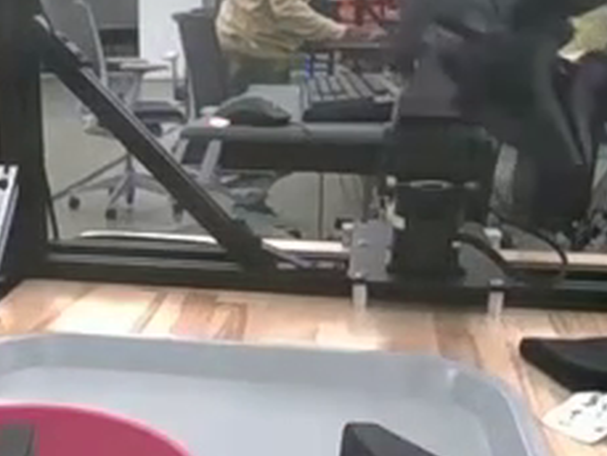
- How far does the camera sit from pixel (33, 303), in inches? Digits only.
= 28
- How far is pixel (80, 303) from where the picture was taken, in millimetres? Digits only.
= 727
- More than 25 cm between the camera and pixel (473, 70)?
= yes
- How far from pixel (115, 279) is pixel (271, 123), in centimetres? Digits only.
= 56
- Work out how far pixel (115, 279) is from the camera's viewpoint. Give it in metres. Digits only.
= 0.79
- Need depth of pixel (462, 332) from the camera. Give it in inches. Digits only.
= 27
